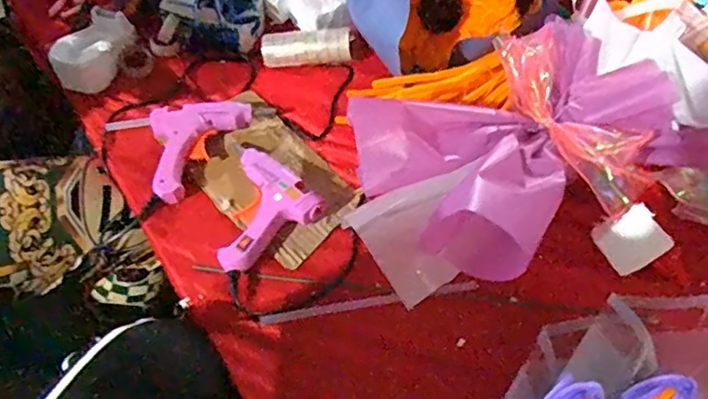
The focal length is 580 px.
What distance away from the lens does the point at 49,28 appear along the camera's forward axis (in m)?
0.73

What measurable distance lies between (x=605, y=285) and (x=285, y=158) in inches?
12.79

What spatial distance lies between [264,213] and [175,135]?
13.2 cm

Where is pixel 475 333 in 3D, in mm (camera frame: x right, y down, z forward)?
(103, 113, 493)

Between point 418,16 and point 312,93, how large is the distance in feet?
0.46

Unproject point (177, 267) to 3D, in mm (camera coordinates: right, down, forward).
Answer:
(-158, 60, 523)

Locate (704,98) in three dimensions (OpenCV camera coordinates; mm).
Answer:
(289, -83, 482)

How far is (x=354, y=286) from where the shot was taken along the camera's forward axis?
0.52m

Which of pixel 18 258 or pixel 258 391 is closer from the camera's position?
pixel 258 391

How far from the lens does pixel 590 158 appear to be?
1.519 feet

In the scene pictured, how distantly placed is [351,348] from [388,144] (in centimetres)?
17.3

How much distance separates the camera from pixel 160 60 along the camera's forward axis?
2.217ft

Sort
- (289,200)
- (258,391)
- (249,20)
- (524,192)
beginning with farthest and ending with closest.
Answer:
1. (249,20)
2. (289,200)
3. (258,391)
4. (524,192)

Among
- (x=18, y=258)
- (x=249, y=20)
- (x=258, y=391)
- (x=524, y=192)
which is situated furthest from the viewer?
(x=249, y=20)

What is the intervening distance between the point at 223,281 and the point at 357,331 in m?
0.13

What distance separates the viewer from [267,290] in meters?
0.52

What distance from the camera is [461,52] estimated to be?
1.922 feet

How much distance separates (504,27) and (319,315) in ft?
1.14

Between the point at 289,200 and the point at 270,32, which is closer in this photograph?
the point at 289,200

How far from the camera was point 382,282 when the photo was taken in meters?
0.52

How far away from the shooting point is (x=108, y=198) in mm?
631

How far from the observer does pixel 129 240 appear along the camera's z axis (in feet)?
2.11
